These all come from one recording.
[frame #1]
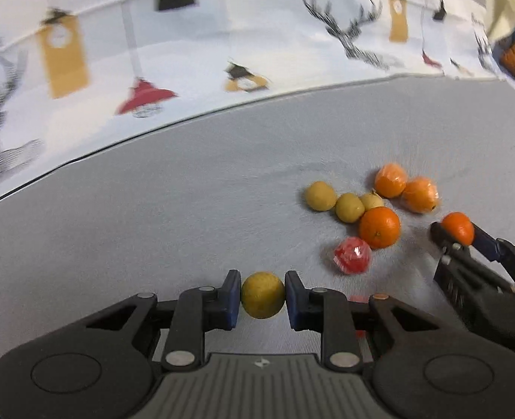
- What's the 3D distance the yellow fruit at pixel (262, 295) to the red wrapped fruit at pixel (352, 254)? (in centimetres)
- 10.7 centimetres
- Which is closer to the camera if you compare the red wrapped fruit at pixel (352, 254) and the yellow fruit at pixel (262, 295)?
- The yellow fruit
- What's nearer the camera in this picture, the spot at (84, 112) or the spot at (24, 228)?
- The spot at (24, 228)
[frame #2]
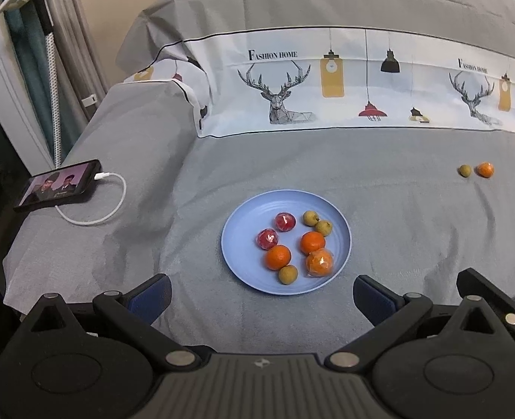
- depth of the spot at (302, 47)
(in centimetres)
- 64.0 centimetres
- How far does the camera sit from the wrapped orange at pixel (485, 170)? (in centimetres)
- 47.3 centimetres
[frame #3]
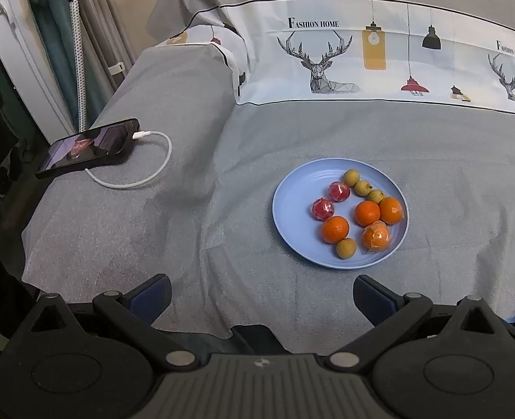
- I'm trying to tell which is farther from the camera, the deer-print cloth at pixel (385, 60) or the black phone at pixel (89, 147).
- The deer-print cloth
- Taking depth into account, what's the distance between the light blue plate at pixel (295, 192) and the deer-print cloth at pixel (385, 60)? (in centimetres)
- 48.9 centimetres
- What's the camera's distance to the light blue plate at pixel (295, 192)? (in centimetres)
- 42.5 centimetres
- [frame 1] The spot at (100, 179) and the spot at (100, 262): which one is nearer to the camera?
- The spot at (100, 262)
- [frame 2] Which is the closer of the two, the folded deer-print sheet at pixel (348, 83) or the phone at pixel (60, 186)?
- The phone
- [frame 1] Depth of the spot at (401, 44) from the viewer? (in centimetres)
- 47.1 centimetres
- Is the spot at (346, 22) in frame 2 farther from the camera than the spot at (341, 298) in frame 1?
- Yes
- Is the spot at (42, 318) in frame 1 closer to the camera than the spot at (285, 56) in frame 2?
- Yes
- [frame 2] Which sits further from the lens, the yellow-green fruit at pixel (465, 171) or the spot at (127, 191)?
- The yellow-green fruit at pixel (465, 171)
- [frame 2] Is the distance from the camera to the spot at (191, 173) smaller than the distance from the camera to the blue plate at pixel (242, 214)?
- No
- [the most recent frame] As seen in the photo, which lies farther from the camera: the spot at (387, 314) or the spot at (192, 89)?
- The spot at (192, 89)
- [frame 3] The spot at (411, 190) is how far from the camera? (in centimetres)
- 40.9 centimetres
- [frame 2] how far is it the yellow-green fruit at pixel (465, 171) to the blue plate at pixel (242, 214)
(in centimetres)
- 49.0 centimetres
